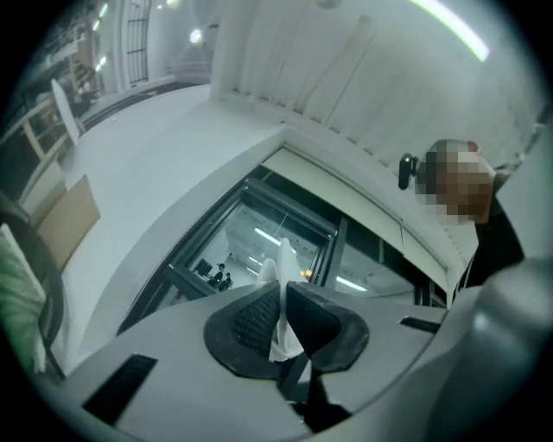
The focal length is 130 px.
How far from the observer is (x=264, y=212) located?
104.9 centimetres

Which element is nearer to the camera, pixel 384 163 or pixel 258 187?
pixel 258 187

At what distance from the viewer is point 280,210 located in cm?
96.5

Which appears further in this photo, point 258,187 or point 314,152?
point 314,152

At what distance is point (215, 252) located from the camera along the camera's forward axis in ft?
2.757

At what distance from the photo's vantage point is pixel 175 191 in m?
0.504

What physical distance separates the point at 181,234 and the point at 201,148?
533 mm

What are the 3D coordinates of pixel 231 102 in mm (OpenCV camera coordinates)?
(-600, -1484, 1255)

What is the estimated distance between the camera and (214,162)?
651 millimetres

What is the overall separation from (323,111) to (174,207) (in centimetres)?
160.5

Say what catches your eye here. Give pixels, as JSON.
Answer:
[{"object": "white fabric", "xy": [281, 298]}]

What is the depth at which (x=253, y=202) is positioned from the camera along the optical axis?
1.018 meters

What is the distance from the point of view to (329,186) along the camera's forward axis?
1.197 metres

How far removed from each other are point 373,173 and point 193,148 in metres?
1.611

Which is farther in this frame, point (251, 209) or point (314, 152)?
point (314, 152)

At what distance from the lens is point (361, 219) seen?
1.080 metres

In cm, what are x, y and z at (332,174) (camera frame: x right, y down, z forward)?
(57.1, -48.8, 130.5)

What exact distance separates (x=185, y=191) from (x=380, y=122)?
1.739m
